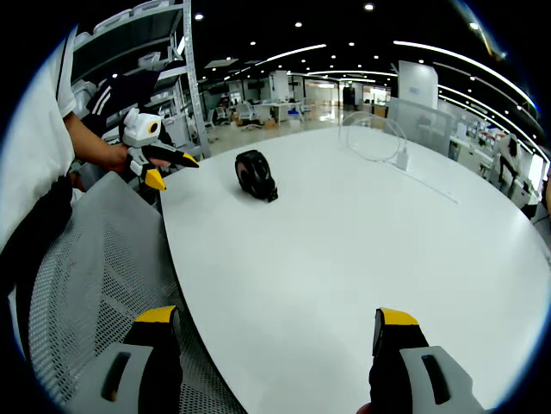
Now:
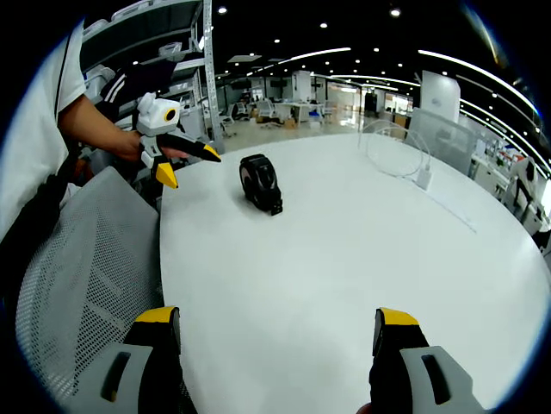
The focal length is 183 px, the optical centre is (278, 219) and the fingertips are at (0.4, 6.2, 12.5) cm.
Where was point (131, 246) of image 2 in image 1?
[138, 244]
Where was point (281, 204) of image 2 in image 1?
[276, 191]
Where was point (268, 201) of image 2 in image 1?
[264, 190]
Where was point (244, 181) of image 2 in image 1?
[240, 175]
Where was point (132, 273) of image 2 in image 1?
[144, 269]
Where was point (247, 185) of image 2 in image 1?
[244, 178]
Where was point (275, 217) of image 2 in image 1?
[271, 205]
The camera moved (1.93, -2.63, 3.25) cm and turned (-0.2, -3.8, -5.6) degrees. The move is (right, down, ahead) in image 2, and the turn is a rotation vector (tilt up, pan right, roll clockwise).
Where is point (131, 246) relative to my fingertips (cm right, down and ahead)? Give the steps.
Match in image 1: (138, 244)
Lens distortion: too large to triangulate
Depth ≈ 22.4 cm
Right of the camera ≈ -24.0 cm
Down from the camera ≈ 4.3 cm
From the fingertips = (right, down, depth) - fingertips = (-24.0, 4.3, 22.4) - (0.4, 6.2, 12.5) = (-24.4, -1.9, 9.9) cm
If I closed now, would that point be between the fingertips? no
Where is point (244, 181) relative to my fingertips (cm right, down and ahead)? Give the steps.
Match in image 1: (240, 175)
Lens distortion: small
Without the rotation = (240, 175) rotated by (0.2, 3.8, 5.6) degrees = (257, 172)
Shift in x = 257 - 244 = 13 px
Pixels from centre = 257 - 278 = -21 px
Depth = (focal length × move right - pixels from centre × move ahead) / shift = (183 × 1.93 - (-21) × 3.25) / 13 = (353.19 - (-68.25)) / 13 = 421.44 / 13 = 32.4 cm
Right of the camera ≈ -6.3 cm
Down from the camera ≈ -6.9 cm
From the fingertips = (right, down, depth) - fingertips = (-6.3, -6.9, 32.4) - (0.4, 6.2, 12.5) = (-6.7, -13.1, 19.9) cm
If I closed now, would that point be between the fingertips? no
